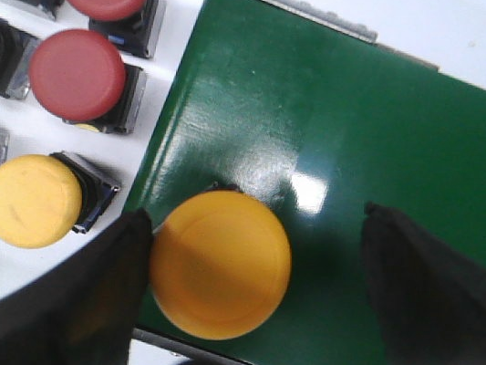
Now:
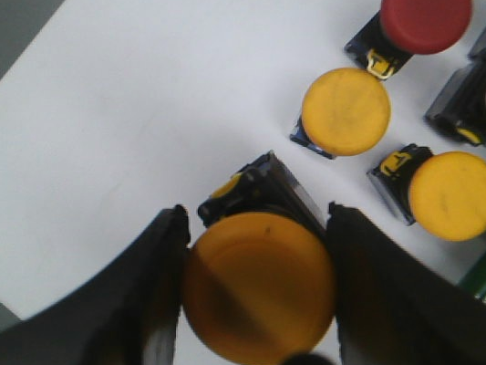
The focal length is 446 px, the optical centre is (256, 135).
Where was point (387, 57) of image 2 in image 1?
out of view
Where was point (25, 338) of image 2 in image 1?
on the gripper
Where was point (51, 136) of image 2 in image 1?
out of view
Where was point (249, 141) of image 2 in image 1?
out of view
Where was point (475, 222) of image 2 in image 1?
[53, 220]
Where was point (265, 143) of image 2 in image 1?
out of view
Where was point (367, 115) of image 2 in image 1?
out of view
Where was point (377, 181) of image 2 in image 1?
hidden
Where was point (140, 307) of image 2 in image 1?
on the gripper
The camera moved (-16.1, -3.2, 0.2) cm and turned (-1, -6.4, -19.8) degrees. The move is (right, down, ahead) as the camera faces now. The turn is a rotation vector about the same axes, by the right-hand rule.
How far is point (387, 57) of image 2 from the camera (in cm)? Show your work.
Match in image 1: out of view, so can't triangulate
Depth by eye ≈ 23.1 cm
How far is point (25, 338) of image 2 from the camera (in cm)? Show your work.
Match in image 1: it moves with the camera, so can't triangulate
Depth by eye ≈ 6.3 cm
